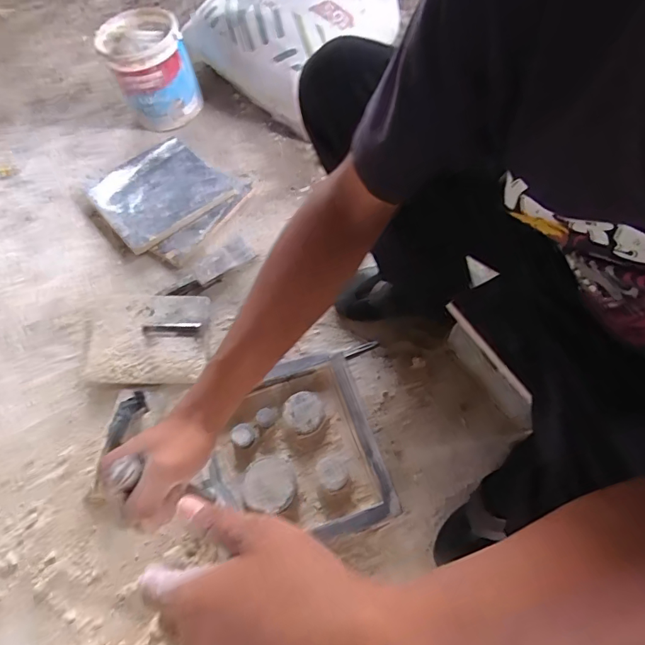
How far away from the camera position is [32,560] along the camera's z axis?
671mm

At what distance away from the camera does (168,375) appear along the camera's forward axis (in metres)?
0.794

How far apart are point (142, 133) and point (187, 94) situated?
0.141 meters

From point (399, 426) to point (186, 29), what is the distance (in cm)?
107.9

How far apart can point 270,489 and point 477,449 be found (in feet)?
1.115

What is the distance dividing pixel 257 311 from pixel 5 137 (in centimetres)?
112.5

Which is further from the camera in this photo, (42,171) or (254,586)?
(42,171)

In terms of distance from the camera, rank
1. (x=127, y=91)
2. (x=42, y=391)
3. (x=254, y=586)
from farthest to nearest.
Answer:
(x=127, y=91)
(x=42, y=391)
(x=254, y=586)

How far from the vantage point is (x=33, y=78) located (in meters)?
1.207

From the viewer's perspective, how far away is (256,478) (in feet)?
1.977

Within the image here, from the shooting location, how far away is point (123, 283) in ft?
2.907

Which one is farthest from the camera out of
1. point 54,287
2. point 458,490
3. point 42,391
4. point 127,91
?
point 127,91

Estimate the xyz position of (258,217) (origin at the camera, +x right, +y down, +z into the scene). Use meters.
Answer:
(-0.136, -0.224, 0.954)

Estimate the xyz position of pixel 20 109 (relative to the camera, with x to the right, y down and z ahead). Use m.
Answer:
(-0.796, -0.560, 1.180)

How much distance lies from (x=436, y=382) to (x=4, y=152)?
112.9 cm

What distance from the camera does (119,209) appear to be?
3.117 ft

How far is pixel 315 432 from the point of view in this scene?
640 millimetres

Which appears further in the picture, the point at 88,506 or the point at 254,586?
the point at 88,506

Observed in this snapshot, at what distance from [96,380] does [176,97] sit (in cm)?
67.2

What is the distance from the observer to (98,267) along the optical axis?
0.897 m

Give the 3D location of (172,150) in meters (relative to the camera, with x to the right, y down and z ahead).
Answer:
(-0.346, -0.398, 1.035)

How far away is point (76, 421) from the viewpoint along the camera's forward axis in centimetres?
77.1

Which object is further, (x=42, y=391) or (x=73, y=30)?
(x=73, y=30)
